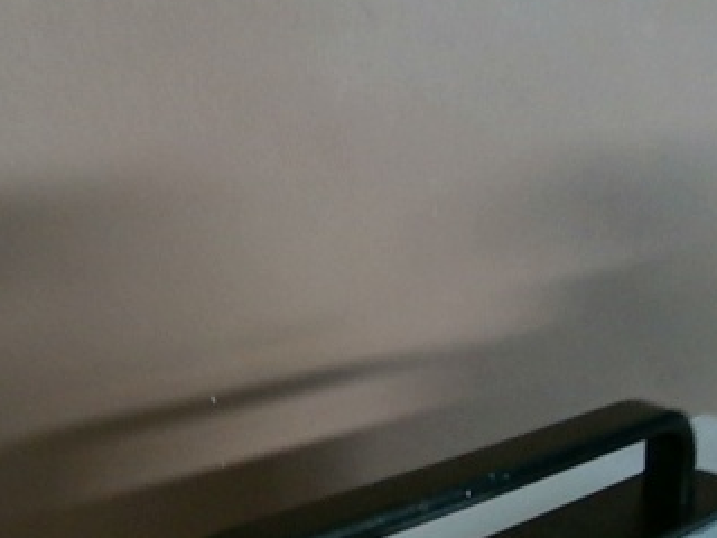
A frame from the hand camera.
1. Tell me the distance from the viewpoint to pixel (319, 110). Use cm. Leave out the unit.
32.9
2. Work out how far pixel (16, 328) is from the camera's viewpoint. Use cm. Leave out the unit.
26.5
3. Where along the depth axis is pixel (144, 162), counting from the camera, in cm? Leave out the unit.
28.6
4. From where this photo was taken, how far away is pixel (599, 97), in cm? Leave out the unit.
43.2
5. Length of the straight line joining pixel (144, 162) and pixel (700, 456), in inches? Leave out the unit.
9.0
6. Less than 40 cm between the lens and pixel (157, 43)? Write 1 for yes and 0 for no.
1
